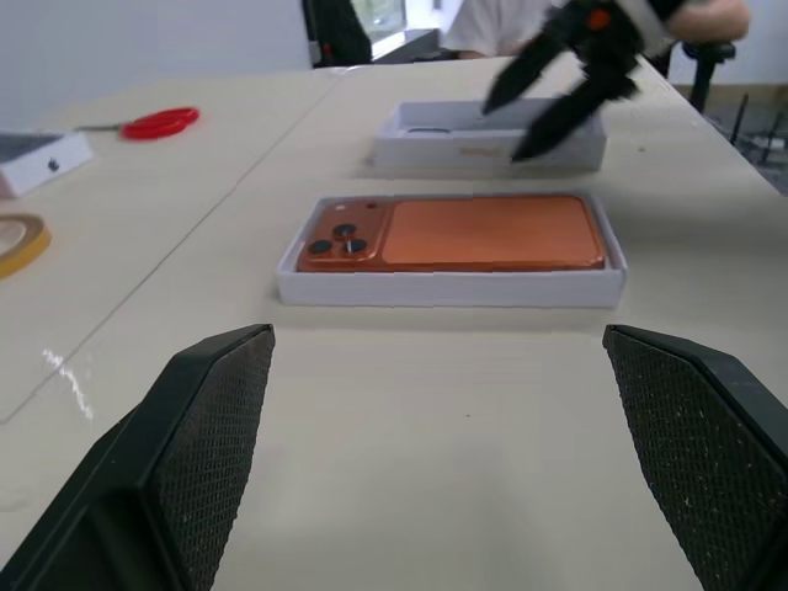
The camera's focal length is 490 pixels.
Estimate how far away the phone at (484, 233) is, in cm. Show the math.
Real span ≈ 15.8 cm
Endpoints: (310, 233), (599, 233)
Span in the image = 599 − 310 = 289 px
Depth = focal length × real span / span in the image = 490 × 15.8 / 289 = 26.8 cm
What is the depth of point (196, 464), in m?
0.066
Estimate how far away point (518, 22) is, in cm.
107.3
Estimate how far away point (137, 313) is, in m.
0.273
